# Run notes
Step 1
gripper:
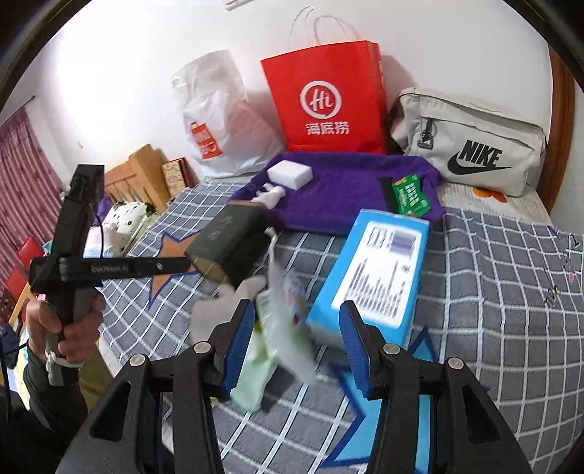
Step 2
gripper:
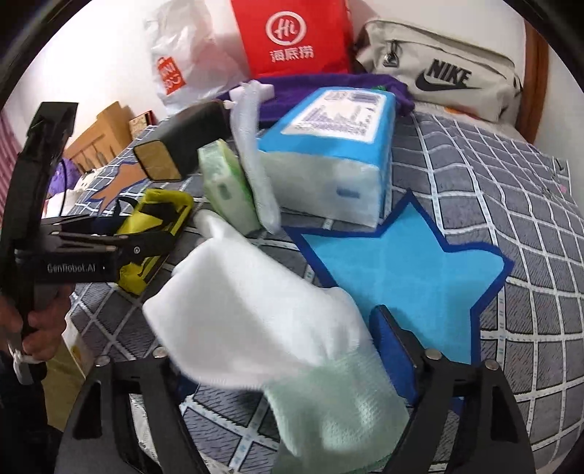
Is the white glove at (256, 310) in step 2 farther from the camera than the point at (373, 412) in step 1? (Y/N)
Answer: N
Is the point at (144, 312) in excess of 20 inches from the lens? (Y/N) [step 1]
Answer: N
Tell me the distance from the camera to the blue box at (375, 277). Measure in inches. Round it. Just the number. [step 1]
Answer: 8
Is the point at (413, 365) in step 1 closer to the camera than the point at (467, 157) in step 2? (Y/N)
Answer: Y
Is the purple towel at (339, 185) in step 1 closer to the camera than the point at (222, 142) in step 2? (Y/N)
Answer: N
